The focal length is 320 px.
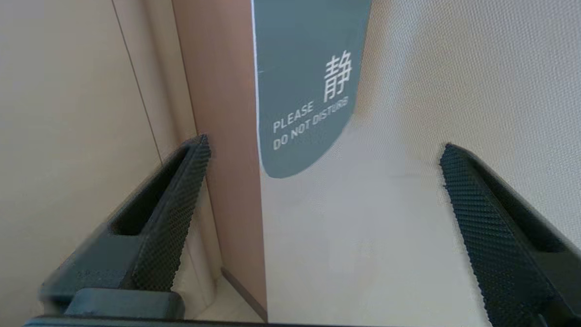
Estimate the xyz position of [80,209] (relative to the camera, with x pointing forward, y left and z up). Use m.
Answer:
(0.539, 0.363, -0.078)

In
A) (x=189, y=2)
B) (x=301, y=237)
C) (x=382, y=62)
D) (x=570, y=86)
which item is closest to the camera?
(x=570, y=86)

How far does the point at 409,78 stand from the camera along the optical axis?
186mm

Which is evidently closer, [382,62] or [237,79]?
[382,62]

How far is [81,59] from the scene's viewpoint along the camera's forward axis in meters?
0.447

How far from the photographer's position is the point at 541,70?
14.0cm

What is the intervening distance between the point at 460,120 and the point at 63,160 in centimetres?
54.7

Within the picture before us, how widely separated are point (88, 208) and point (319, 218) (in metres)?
0.448

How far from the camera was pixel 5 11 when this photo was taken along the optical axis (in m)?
0.365

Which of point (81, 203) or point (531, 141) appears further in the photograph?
point (81, 203)

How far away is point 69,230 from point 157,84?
0.294 m

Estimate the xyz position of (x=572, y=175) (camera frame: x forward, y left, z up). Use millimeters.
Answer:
(153, -142, -6)

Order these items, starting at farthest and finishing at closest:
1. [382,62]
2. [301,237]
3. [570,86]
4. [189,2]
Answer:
[189,2]
[301,237]
[382,62]
[570,86]

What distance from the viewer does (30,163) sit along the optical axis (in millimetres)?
454

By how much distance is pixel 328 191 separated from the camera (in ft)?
0.953

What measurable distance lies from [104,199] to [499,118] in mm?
610

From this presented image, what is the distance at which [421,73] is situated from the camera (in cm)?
17.9

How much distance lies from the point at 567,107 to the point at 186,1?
51.9 cm

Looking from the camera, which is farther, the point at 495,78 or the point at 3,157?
the point at 3,157

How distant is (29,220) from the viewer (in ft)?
1.595

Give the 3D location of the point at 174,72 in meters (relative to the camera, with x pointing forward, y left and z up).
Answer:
(0.579, 0.215, 0.168)

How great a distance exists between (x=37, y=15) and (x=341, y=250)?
46.1 cm

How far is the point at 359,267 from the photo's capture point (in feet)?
1.042
